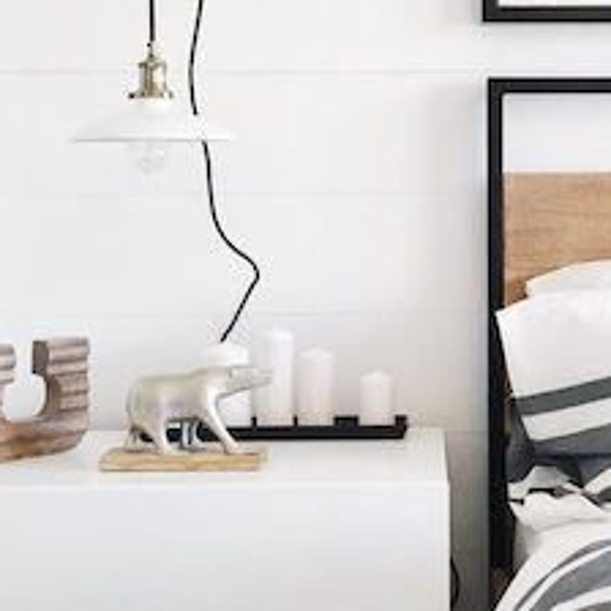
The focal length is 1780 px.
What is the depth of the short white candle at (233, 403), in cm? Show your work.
Endpoints: (226, 341), (228, 427)
Physical size ≈ 12.4 cm
Size in the image = √((228 − 226)² + (427 − 341)²) = 86 px
Depth = focal length × physical size ÷ size in the image = 1780 × 12.4 ÷ 86 = 256.7 cm
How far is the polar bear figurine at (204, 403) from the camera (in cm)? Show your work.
Endpoints: (133, 384), (266, 383)
Physical size ≈ 17.9 cm
Size in the image = √((266 − 133)² + (384 − 383)²) = 133 px
Depth = focal length × physical size ÷ size in the image = 1780 × 17.9 ÷ 133 = 239.6 cm
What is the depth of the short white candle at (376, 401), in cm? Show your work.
Endpoints: (377, 370), (377, 426)
Physical size ≈ 8.2 cm
Size in the image = 426 − 370 = 56 px
Depth = focal length × physical size ÷ size in the image = 1780 × 8.2 ÷ 56 = 260.6 cm
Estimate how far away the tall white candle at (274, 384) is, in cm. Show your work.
Endpoints: (273, 327), (273, 427)
Physical size ≈ 14.5 cm
Size in the image = 427 − 327 = 100 px
Depth = focal length × physical size ÷ size in the image = 1780 × 14.5 ÷ 100 = 258.1 cm
